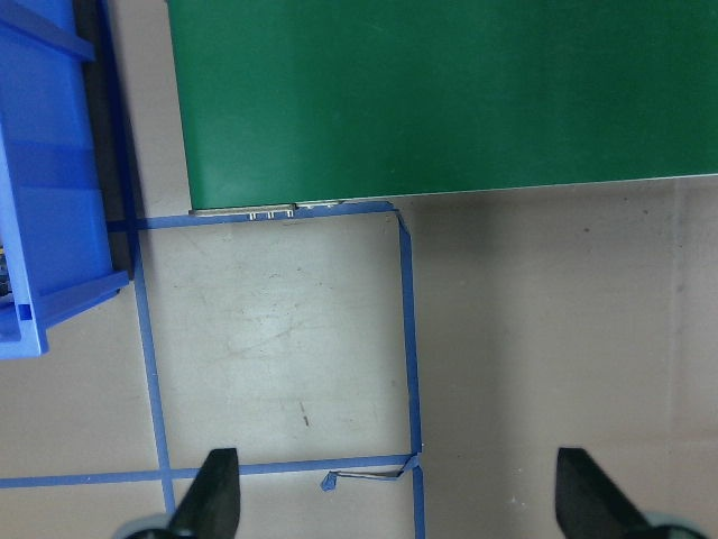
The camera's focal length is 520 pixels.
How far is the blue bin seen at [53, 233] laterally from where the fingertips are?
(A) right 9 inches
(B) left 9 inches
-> B
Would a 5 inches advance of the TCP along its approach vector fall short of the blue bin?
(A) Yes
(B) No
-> A
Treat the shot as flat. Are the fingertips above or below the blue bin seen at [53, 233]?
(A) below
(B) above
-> A
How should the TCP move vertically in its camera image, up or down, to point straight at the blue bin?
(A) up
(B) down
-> A
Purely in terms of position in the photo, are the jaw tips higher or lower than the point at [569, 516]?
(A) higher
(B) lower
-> A
